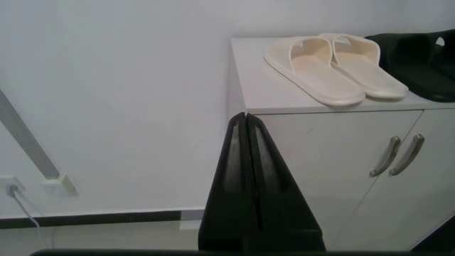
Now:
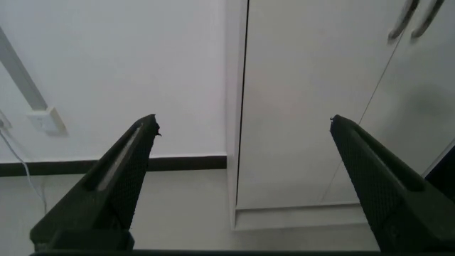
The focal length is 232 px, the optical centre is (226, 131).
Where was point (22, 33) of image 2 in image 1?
[38, 121]
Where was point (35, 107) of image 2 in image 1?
[49, 177]
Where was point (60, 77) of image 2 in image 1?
[72, 153]
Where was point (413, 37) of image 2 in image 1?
[390, 174]
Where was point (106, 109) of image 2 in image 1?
[114, 176]
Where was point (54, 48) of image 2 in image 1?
[67, 132]
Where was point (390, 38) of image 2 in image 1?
[371, 175]
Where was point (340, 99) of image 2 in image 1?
[328, 209]
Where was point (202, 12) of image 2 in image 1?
[205, 104]
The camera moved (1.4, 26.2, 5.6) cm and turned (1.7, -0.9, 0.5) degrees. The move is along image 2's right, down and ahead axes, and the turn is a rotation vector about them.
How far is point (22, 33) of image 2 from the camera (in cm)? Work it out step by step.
Match in image 1: (38, 121)
Lens distortion: small
Without the rotation = (38, 121) rotated by (-1.7, 0.9, -0.5) degrees = (44, 130)
Parallax in y = 130 − 33 = 97 px
Pixels from centre = 130 − 131 = -1 px
Depth = (focal length × move down − pixels from centre × move ahead) ÷ parallax = (232 × 26.2 − (-1) × 5.6) ÷ 97 = (6078.4 − (-5.6)) ÷ 97 = 6084 ÷ 97 = 62.7 cm
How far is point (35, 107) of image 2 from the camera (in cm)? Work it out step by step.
Match in image 1: (49, 177)
Lens distortion: small
Without the rotation = (49, 177) rotated by (-1.7, 0.9, -0.5) degrees = (54, 185)
Parallax in y = 185 − 107 = 78 px
Pixels from centre = 185 − 131 = 54 px
Depth = (focal length × move down − pixels from centre × move ahead) ÷ parallax = (232 × 26.2 − 54 × 5.6) ÷ 78 = (6078.4 − 302.4) ÷ 78 = 5776 ÷ 78 = 74.1 cm
